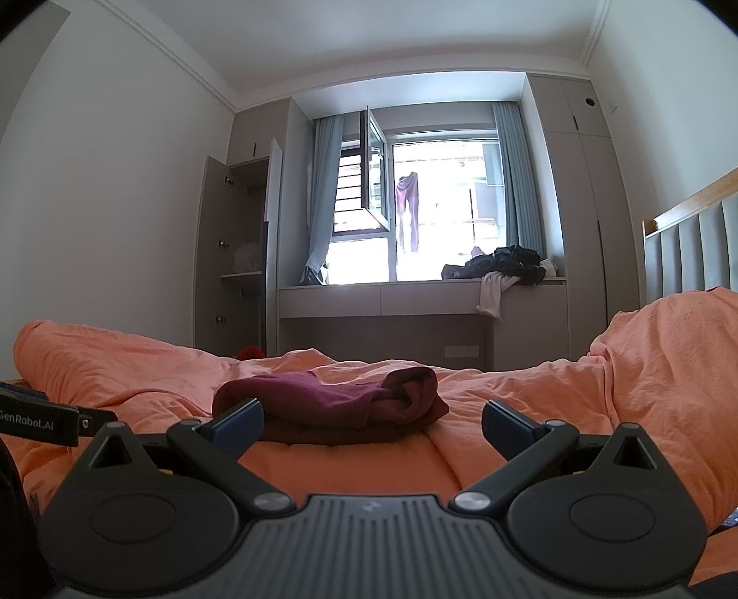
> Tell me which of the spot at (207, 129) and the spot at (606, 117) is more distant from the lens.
the spot at (207, 129)
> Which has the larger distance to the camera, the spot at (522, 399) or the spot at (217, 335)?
the spot at (217, 335)
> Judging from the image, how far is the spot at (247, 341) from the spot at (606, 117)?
roughly 332 cm
